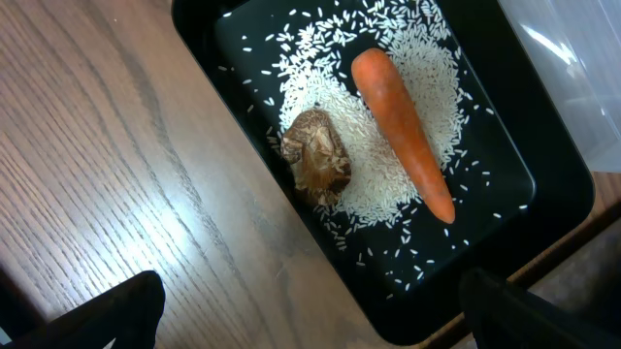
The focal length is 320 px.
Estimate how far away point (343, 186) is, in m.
0.21
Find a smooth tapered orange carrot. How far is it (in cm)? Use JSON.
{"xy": [378, 80], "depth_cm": 20.9}
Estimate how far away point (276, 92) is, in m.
0.23
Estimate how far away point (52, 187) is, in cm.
21.3
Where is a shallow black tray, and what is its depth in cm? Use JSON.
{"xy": [520, 144], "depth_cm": 25.1}
